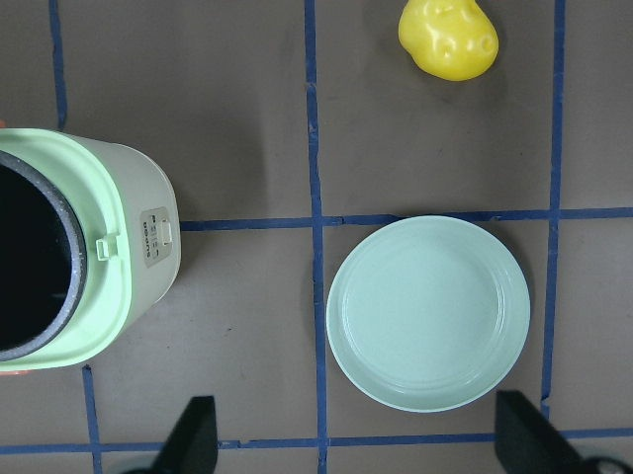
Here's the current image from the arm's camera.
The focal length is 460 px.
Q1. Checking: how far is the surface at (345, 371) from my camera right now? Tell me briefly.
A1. Relative to the camera, the surface at (345, 371) sits at a depth of 459 millimeters.

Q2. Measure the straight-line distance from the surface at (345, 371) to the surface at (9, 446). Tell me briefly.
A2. The distance from the surface at (345, 371) to the surface at (9, 446) is 383 millimeters.

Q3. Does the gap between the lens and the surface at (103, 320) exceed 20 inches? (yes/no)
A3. No

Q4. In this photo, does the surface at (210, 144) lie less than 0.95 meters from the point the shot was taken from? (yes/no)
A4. Yes

